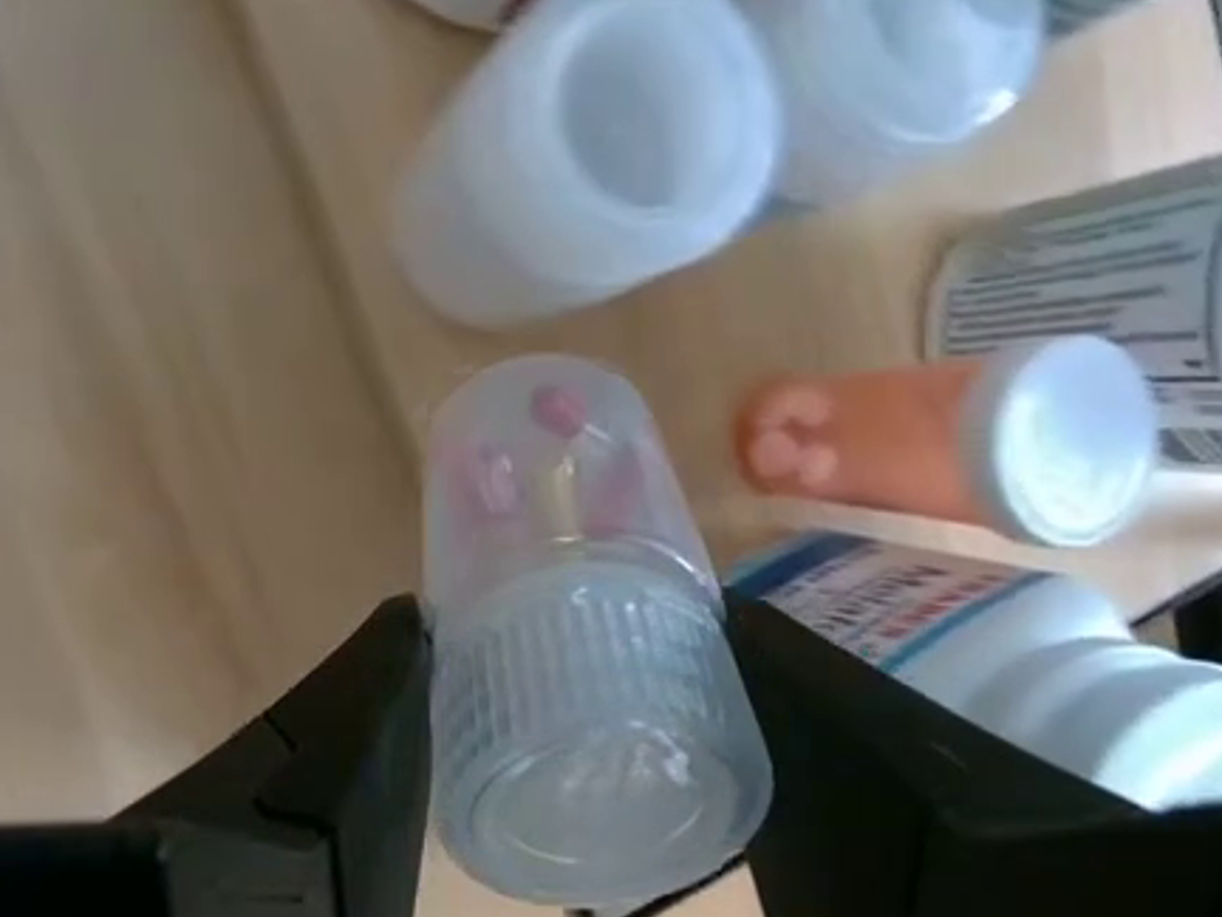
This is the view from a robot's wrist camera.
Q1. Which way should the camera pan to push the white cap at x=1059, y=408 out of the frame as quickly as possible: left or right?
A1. left

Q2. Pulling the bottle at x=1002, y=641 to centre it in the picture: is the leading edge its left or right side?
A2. left

